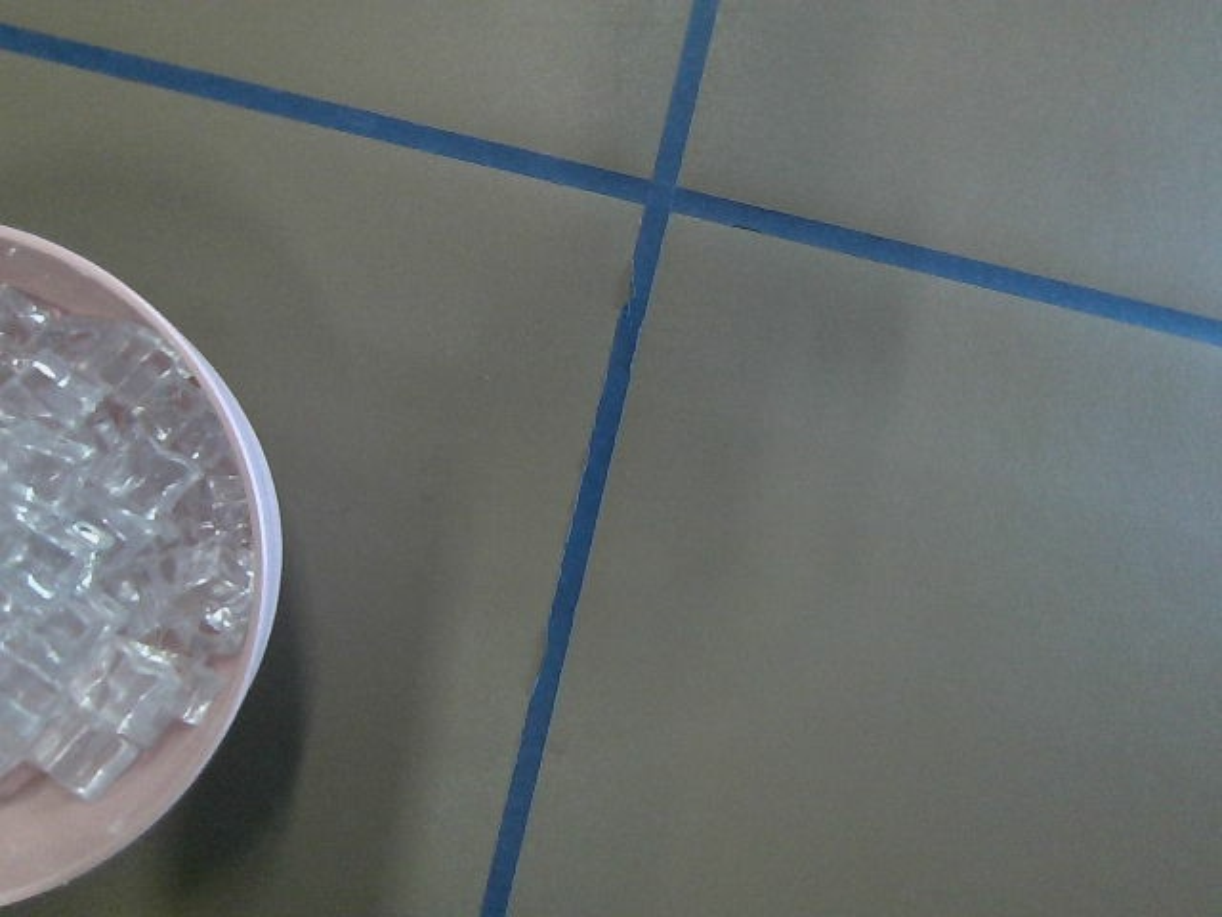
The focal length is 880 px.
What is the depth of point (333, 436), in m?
0.351
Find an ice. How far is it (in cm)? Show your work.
Location: (125, 507)
Endpoints: (126, 323), (126, 767)
Size in the image = 767 − 323 = 444 px
Physical size ≈ 14.9 cm
Distance = focal length × physical size / size in the image = 880 × 14.9 / 444 = 29.5 cm
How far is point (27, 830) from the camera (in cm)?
28.4
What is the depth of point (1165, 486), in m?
0.366
